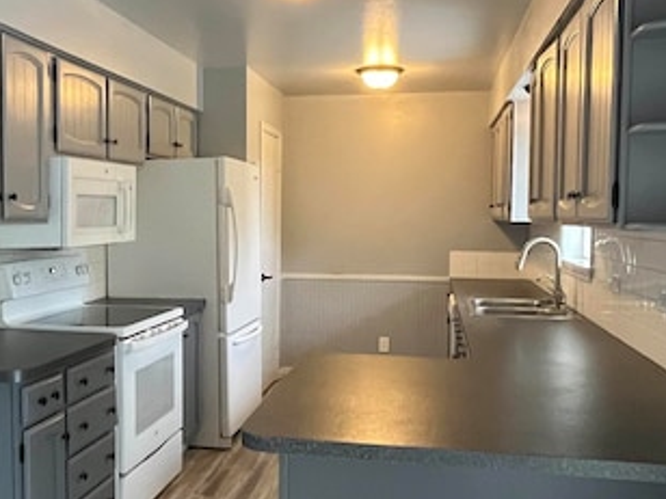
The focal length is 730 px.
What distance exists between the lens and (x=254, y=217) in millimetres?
4664

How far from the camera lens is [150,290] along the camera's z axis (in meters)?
4.29

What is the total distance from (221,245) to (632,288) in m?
2.20

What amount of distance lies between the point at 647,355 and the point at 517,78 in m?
1.92

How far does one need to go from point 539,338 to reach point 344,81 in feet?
9.95

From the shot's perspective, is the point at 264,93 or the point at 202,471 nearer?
the point at 202,471

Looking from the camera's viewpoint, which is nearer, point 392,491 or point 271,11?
point 392,491

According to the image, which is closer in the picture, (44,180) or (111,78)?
(44,180)

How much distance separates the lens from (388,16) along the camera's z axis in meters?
3.77

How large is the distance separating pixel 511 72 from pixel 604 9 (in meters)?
2.34

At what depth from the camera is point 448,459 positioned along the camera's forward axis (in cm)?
159

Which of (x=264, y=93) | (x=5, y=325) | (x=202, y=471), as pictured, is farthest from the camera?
(x=264, y=93)

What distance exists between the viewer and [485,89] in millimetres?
5964

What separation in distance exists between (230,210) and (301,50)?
1.10 meters

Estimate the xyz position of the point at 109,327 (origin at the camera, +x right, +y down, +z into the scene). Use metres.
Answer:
(-0.99, 0.34, 3.16)

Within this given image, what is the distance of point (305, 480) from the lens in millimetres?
2091

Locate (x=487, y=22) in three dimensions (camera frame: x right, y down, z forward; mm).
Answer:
(795, -1185, 3940)

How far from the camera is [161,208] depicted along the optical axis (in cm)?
427

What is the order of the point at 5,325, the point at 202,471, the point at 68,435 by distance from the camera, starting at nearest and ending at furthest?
the point at 68,435
the point at 5,325
the point at 202,471

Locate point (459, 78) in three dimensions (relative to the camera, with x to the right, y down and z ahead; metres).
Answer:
(0.91, -1.26, 5.53)

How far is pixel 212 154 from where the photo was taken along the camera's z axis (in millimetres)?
5023

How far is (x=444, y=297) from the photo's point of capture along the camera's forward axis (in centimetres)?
606

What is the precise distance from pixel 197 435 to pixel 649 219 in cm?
311
